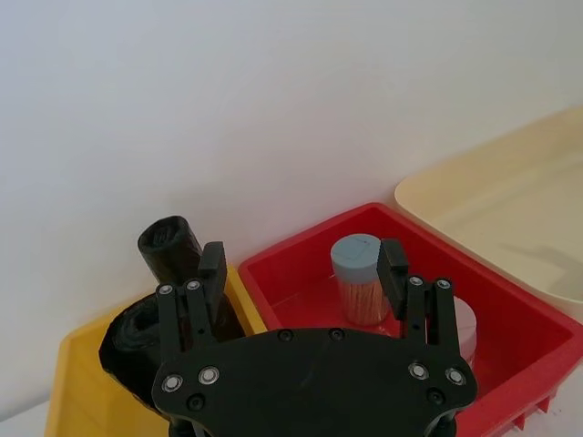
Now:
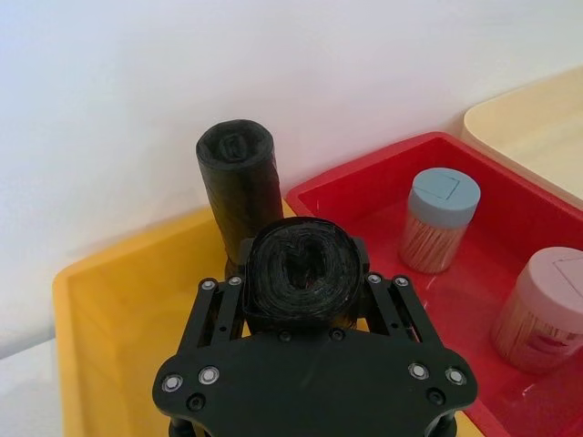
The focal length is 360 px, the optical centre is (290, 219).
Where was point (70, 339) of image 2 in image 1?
[62, 385]
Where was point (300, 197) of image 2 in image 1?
[248, 268]
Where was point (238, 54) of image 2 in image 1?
[181, 170]
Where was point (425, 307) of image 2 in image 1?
hidden
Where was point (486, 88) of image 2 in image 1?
[416, 161]
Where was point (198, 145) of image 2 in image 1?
[140, 238]
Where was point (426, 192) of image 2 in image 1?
[340, 255]
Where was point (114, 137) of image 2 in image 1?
[101, 235]
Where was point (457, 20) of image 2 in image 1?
[363, 117]
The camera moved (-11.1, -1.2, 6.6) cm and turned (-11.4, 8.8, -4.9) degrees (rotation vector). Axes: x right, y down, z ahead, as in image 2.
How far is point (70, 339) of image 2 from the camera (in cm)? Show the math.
Same point in image 1: (62, 385)
Lens distortion: small
Without the rotation = (62, 385) rotated by (11.4, -8.8, 4.9) degrees = (-17, 296)
Disparity in x = -17 - 70 = -87 px
Pixels from centre = -17 - 290 = -307 px
Depth = (focal length * move right - pixels from centre * move ahead) / disparity = (360 * (-11.1) - (-307) * 6.6) / (-87) = (-3996 - (-2026.2)) / (-87) = -1969.8 / (-87) = 22.6 cm
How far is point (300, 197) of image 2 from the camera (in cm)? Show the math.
Same point in image 1: (248, 268)
Lens distortion: small
Without the rotation = (248, 268) rotated by (11.4, -8.8, 4.9) degrees = (190, 190)
Disparity in x = 190 - 300 = -110 px
Pixels from centre = 190 - 290 = -100 px
Depth = (focal length * move right - pixels from centre * move ahead) / disparity = (360 * (-11.1) - (-100) * 6.6) / (-110) = (-3996 - (-660)) / (-110) = -3336 / (-110) = 30.3 cm
